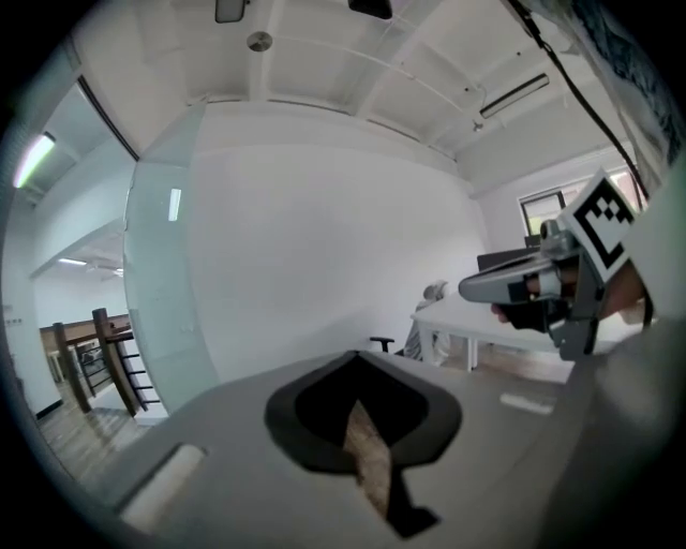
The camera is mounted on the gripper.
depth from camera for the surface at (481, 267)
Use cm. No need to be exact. 91
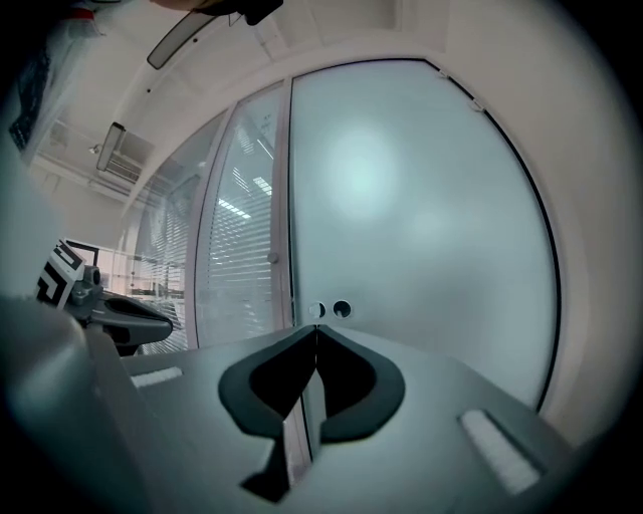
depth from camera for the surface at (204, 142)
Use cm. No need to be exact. 69
